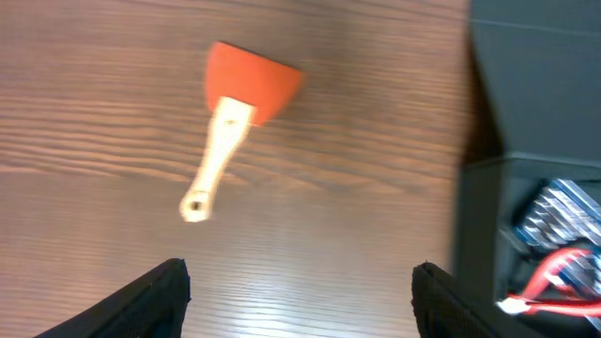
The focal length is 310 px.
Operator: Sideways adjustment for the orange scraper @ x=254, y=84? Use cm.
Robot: 5.1 cm left, more or less.
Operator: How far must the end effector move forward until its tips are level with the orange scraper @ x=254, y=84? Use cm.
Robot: That'd be 25.5 cm.
